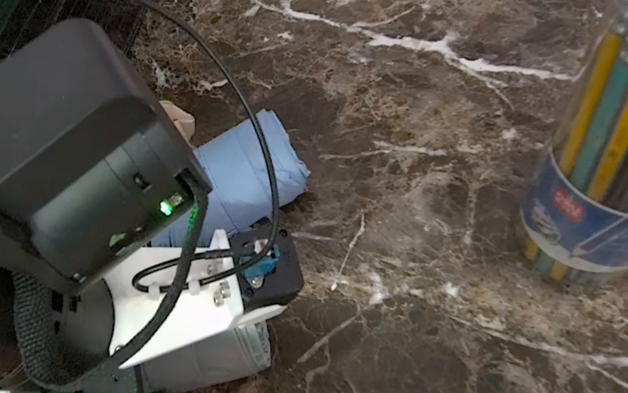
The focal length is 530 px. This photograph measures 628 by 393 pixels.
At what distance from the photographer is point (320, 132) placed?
0.390 m

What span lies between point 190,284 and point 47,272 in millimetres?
91

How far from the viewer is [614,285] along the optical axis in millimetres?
330

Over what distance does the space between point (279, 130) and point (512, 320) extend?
17.2 centimetres

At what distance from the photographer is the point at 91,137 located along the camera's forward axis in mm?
138

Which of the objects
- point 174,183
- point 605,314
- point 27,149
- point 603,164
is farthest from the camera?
point 605,314

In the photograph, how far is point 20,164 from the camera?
129 mm

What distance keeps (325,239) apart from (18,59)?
0.242m

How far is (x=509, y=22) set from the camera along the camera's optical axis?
407 mm

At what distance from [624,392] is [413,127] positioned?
183 mm

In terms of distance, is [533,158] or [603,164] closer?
[603,164]

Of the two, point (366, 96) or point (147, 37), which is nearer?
point (366, 96)

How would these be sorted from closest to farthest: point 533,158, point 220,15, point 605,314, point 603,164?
point 603,164 → point 605,314 → point 533,158 → point 220,15

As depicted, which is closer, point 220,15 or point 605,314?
point 605,314

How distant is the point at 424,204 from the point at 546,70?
12.2 cm

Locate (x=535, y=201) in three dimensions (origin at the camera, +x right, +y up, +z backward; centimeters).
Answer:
(11.0, -0.2, -29.6)

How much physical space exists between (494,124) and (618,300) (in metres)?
0.121

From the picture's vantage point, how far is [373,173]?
1.223 feet

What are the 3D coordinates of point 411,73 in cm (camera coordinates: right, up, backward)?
(6.6, 8.3, -40.0)

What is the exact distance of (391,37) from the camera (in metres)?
0.415

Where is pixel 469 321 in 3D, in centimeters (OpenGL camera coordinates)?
(8.7, -6.7, -32.9)

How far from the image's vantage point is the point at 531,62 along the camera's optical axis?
39.3cm

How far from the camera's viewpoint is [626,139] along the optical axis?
210mm
